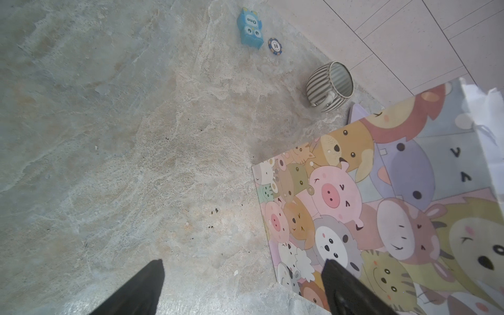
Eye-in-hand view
delta to the small blue owl toy (gripper frame) (centimetres; count right and down and forward as positive)	[1, -17, 40]
